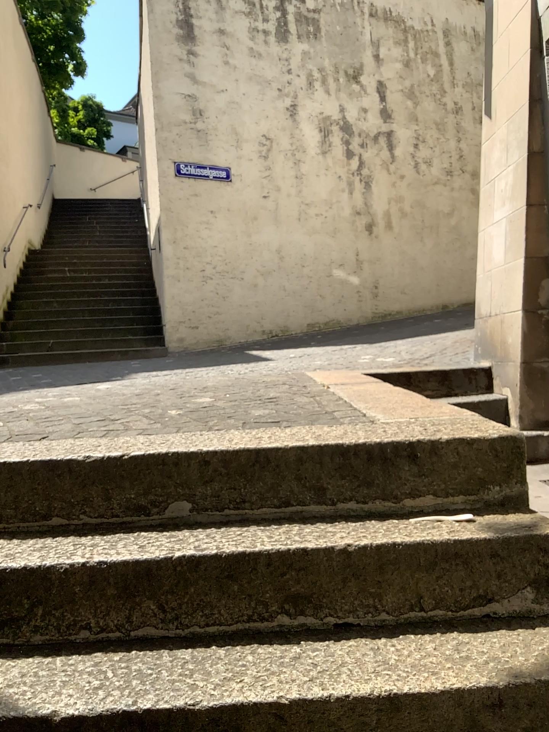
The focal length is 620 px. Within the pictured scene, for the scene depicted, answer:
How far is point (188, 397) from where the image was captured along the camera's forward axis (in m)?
2.61

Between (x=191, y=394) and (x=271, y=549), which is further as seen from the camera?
(x=191, y=394)

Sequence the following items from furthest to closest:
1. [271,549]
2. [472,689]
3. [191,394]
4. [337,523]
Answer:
[191,394]
[337,523]
[271,549]
[472,689]

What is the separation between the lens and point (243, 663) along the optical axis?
4.02 ft

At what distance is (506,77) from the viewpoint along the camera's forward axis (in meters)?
3.61

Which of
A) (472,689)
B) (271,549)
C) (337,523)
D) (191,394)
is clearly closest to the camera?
(472,689)

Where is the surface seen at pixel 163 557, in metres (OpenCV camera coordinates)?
(-0.25, 0.43, 1.37)

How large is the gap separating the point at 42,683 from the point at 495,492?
45.4 inches

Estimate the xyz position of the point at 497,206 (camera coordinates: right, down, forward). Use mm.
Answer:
(1357, -966, 3762)

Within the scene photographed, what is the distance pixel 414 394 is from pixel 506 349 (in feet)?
5.57

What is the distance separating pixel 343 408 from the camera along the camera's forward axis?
7.08 ft

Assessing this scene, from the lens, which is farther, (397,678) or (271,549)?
(271,549)

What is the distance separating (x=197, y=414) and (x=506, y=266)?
2.41 metres

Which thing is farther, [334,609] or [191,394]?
[191,394]

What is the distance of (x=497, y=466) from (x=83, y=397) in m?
1.77

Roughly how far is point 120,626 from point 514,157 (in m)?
3.37

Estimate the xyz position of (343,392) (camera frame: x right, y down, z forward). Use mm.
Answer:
(271, 112, 2471)

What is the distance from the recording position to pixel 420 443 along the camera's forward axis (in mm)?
1620

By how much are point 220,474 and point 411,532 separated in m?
0.51

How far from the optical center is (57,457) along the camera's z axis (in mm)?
1613

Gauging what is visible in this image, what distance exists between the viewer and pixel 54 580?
136cm

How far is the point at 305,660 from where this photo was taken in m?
1.22

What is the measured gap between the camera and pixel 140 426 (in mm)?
2025
